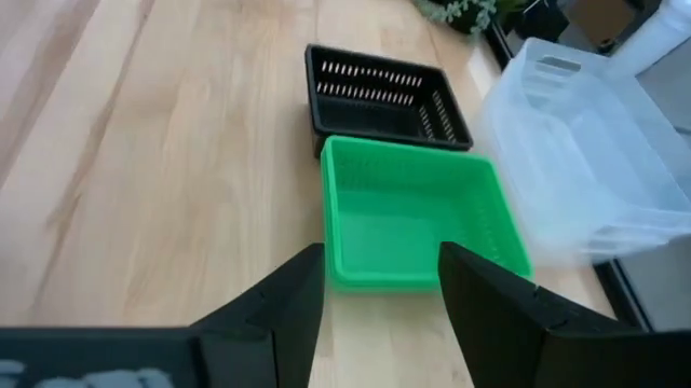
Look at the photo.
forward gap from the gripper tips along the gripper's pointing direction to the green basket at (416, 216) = 0.209 m
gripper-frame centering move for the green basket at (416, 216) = right by 0.054 m; down by 0.079 m
